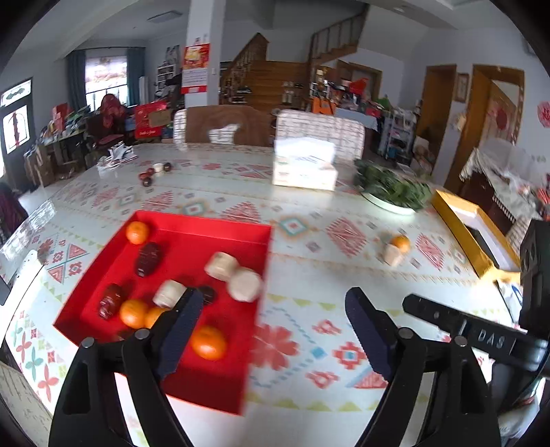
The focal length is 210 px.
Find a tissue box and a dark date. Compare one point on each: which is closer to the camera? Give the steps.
Tissue box: pixel (287, 174), depth ≈ 44.3 cm
Dark date: pixel (147, 261), depth ≈ 23.3 cm
Depths: 23.3 < 44.3
Answer: dark date
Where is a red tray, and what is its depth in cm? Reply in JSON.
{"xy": [188, 241], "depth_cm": 30.2}
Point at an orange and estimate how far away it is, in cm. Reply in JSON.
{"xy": [209, 343], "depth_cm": 16.3}
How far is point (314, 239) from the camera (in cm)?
33.3
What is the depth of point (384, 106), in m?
3.519
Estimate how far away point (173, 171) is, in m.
0.508
